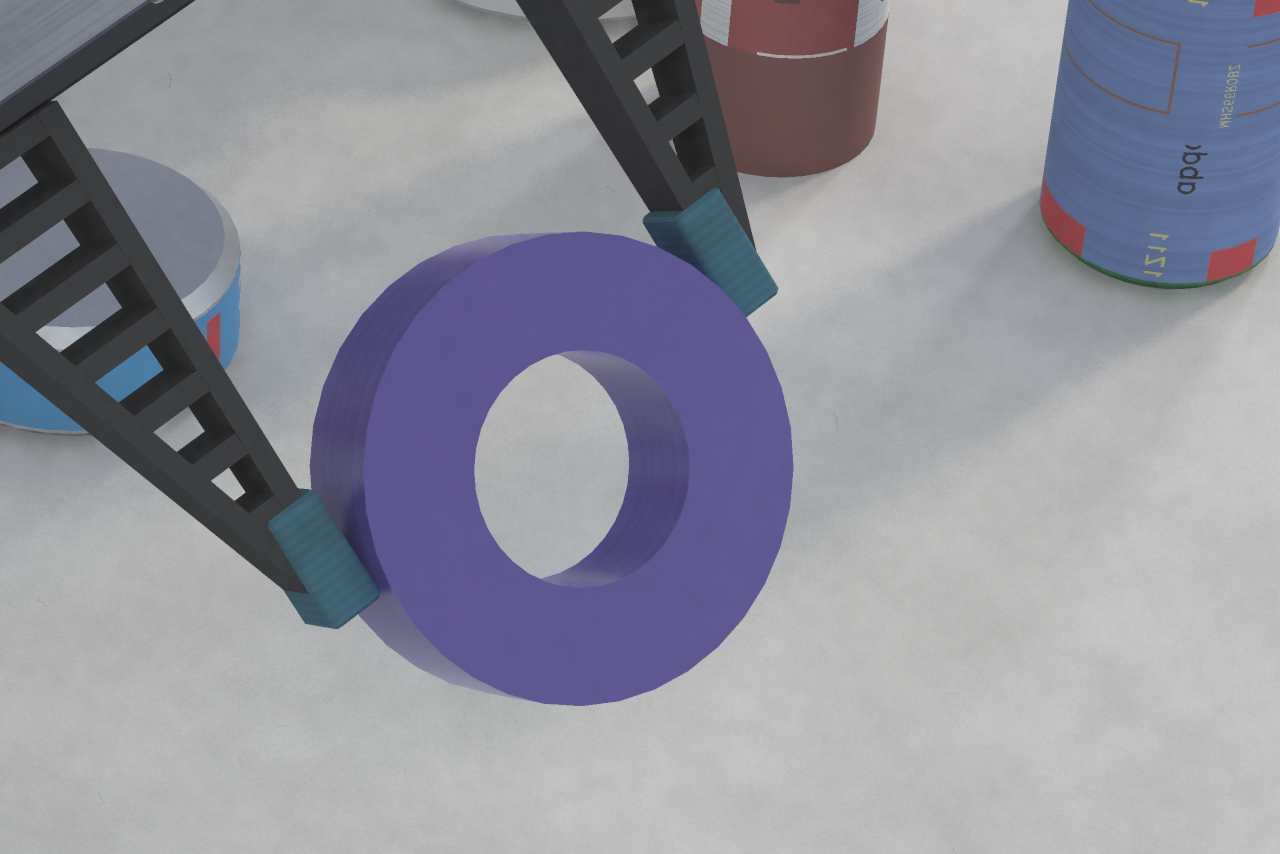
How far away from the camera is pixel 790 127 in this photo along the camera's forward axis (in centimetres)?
128.3

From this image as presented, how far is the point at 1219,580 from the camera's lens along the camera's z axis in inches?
46.11

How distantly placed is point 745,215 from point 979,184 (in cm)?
66.1

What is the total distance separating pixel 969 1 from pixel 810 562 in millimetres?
263

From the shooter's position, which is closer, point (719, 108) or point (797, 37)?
point (719, 108)

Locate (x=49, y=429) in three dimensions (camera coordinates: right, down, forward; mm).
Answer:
(-149, 1, 1179)

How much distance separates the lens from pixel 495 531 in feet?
3.831

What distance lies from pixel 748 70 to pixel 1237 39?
140mm

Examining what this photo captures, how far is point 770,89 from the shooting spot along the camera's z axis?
1.275 metres

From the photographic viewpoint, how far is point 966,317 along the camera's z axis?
1.249 meters

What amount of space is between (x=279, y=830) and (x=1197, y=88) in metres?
0.324

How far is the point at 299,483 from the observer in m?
1.177

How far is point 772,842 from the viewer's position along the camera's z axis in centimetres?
108.7

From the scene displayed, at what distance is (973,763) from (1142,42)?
21.4cm

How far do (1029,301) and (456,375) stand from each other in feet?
2.137

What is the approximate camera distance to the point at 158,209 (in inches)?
47.43

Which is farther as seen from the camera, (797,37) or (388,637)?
(797,37)

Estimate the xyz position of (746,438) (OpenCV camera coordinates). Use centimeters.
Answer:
(1.5, 0.2, 63.8)

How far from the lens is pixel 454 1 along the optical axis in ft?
4.426

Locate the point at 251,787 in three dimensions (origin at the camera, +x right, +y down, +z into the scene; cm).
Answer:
(-9.1, 8.4, 109.0)

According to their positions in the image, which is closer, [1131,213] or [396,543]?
[396,543]
